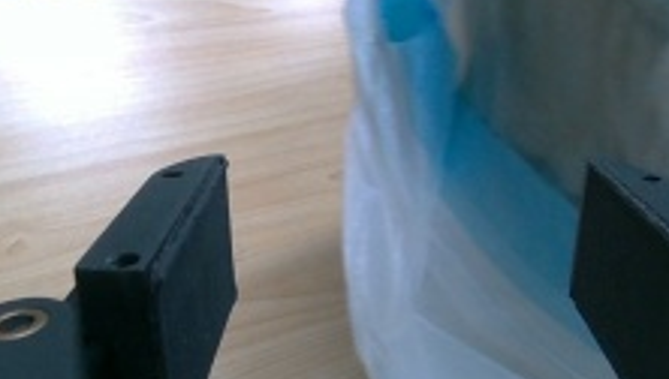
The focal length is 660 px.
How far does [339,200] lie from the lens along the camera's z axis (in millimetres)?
344

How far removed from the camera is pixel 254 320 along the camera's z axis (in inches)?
10.88

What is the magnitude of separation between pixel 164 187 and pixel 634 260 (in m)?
0.070

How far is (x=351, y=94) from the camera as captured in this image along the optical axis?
16.52 inches

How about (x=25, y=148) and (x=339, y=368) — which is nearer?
(x=339, y=368)

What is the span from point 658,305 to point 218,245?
0.065 m

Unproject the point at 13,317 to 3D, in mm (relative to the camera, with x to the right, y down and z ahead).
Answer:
(-37, 15, 77)

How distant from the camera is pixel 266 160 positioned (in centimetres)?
35.4

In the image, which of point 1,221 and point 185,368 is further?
point 1,221

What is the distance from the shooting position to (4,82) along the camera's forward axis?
352mm

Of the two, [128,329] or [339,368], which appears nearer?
[128,329]

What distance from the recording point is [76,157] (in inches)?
12.72

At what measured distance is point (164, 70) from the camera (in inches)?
15.41

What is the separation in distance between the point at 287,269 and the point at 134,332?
0.224 meters

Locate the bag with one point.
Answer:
[661, 58]

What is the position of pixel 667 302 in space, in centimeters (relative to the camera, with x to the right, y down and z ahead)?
(4.4, 1.5, 8.3)

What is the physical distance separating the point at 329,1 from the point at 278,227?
0.248 metres

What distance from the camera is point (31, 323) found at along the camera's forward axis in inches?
3.02
